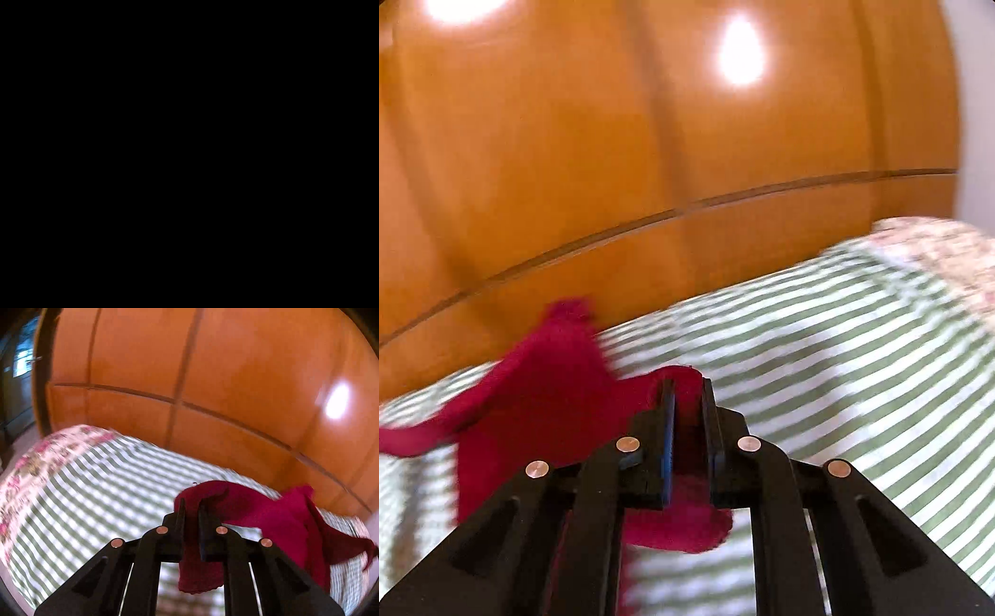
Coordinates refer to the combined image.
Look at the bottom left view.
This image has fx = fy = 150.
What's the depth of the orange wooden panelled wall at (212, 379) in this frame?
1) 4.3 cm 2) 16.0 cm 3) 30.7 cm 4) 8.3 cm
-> 3)
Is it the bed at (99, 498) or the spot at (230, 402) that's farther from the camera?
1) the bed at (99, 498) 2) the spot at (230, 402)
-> 2)
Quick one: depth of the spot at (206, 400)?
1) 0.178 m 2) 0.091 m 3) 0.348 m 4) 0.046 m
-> 3)
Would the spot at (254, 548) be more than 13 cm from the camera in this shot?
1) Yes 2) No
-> 2)
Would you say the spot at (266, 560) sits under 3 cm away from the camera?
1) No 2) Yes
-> 1)
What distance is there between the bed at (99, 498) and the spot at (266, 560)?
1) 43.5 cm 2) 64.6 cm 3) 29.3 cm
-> 3)
